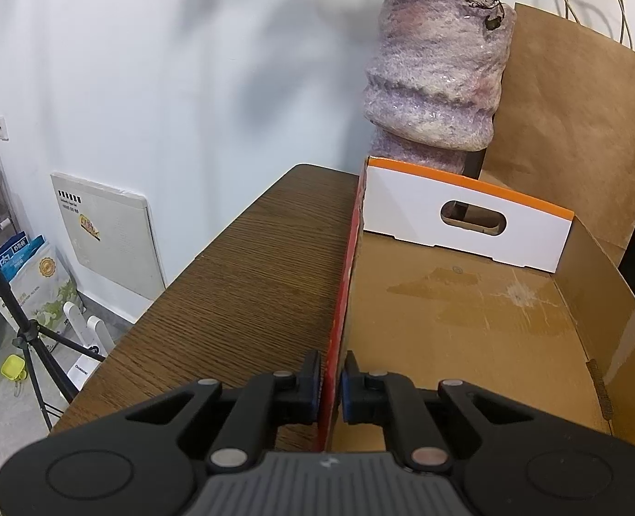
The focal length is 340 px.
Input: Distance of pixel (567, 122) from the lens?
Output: 10.3 inches.
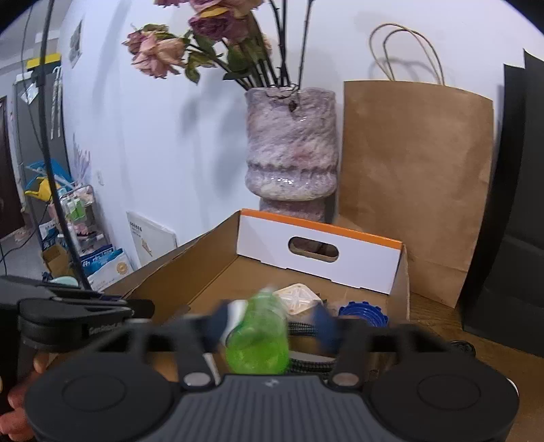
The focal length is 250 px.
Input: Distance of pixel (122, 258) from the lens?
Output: 47.6 inches.
